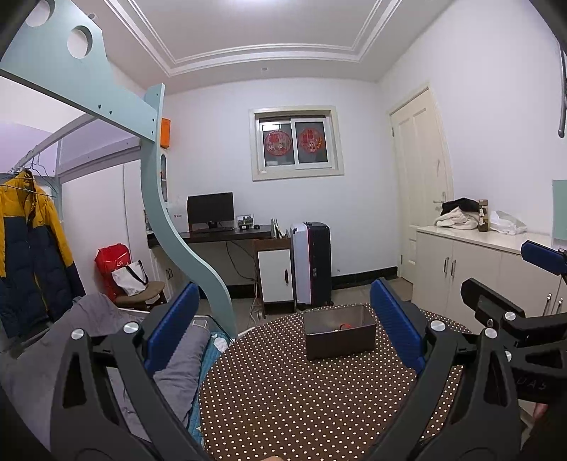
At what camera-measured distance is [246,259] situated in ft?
7.65

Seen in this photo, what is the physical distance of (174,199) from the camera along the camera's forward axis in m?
2.21

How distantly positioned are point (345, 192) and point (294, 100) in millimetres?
1215

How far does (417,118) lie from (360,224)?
4.366ft

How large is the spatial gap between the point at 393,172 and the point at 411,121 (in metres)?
0.70

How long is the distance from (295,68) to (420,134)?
1.53 m

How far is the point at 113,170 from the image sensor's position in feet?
4.85

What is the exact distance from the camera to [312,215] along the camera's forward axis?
2349 mm

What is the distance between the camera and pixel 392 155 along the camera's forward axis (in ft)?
7.73

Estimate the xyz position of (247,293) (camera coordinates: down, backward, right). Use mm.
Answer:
(800, -2312, -408)

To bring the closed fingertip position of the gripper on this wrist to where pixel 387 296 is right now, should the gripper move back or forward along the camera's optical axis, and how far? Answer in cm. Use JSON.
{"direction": "back", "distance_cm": 3.2}

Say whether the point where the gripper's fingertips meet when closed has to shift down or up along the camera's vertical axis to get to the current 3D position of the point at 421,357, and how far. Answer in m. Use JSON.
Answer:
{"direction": "down", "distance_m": 0.019}

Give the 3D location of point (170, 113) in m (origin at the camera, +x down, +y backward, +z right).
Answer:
(-1.294, -2.180, -1.391)

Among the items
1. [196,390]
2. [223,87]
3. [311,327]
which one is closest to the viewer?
[311,327]

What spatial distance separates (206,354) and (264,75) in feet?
8.73

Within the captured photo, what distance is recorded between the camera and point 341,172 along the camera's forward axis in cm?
234.6

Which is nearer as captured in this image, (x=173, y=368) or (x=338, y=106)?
(x=173, y=368)

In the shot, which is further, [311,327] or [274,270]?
[274,270]

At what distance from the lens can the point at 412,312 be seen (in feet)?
0.27

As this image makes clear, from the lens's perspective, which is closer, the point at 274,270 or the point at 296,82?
the point at 274,270

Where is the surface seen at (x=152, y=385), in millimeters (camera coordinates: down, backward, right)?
(51, -44, -41)

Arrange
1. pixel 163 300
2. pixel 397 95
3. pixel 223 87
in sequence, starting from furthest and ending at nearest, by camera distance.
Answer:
pixel 223 87 → pixel 397 95 → pixel 163 300

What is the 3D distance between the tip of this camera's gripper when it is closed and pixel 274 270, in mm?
1657

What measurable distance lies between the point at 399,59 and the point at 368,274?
2540 millimetres

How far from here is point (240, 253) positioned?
232.6cm

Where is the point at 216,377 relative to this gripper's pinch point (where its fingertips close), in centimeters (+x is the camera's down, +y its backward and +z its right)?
(25.1, -18.0, -12.5)

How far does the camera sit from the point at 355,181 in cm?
236.0
